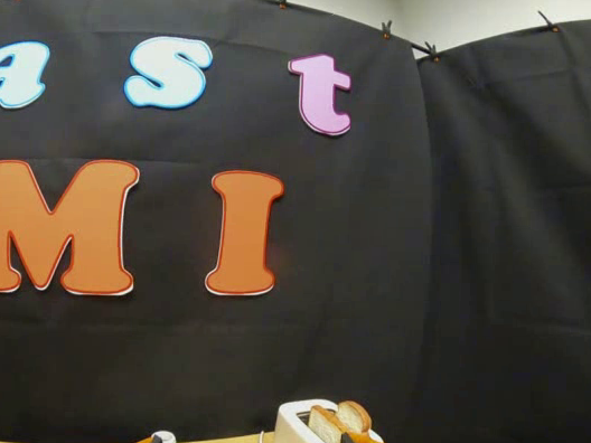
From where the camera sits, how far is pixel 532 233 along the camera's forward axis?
2.657ft

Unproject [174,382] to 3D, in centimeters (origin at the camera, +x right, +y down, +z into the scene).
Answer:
(-27.9, 41.9, 72.1)

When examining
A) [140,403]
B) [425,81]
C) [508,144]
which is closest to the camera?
[140,403]

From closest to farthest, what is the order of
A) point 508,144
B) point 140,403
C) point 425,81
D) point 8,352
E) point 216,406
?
point 8,352 → point 140,403 → point 216,406 → point 508,144 → point 425,81

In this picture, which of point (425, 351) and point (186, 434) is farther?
point (425, 351)

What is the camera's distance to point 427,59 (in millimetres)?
1209

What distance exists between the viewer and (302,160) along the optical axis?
92.7 cm

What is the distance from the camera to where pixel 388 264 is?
3.345 ft

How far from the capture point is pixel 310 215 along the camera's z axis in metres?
0.92

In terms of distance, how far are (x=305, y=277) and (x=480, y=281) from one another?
0.50 m

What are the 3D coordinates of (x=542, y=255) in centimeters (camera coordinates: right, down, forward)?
(64.3, 6.3, 77.0)

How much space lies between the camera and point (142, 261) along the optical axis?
0.72 meters

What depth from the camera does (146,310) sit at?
713 millimetres

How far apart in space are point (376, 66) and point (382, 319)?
0.93 metres

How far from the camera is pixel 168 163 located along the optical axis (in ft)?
2.52

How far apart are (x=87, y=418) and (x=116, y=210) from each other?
0.56 m

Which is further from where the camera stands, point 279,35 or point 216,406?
point 279,35

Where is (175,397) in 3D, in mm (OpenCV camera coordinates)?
(-279, 467, 716)

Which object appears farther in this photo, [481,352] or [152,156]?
[481,352]

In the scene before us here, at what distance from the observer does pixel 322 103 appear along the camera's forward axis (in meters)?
0.97

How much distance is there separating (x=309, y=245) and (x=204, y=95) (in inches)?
19.80

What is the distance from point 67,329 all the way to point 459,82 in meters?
1.43

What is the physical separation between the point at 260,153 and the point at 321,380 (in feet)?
2.31
